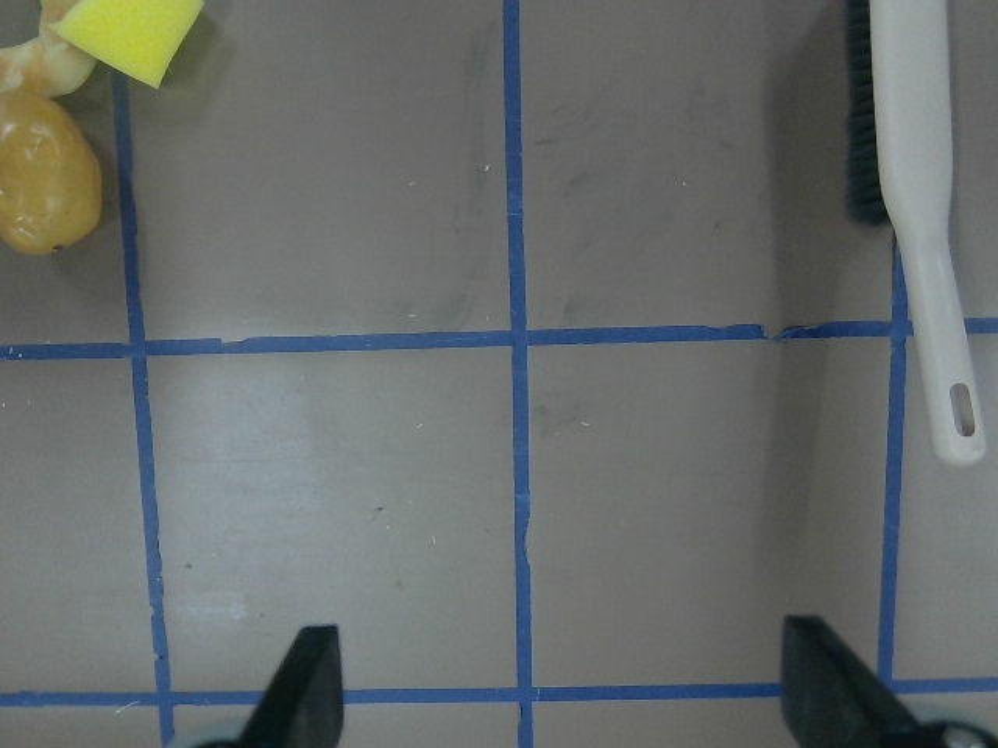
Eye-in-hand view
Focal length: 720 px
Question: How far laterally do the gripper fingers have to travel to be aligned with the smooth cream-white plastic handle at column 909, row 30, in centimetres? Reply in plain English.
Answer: Centering the tool tip on the smooth cream-white plastic handle at column 909, row 30 calls for a sideways translation of 20 centimetres right.

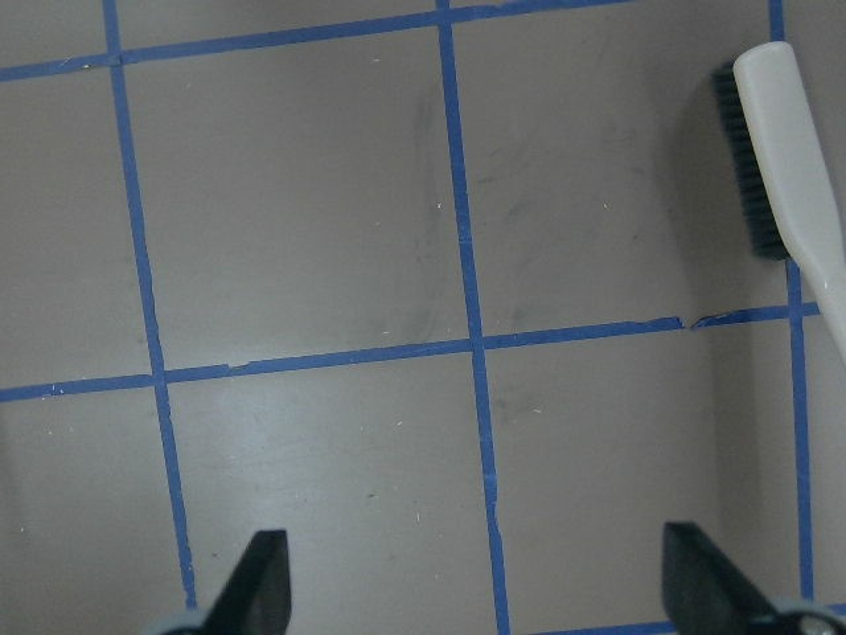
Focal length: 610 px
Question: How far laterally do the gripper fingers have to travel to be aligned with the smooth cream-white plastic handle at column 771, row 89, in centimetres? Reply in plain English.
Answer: Centering the tool tip on the smooth cream-white plastic handle at column 771, row 89 calls for a sideways translation of 21 centimetres right.

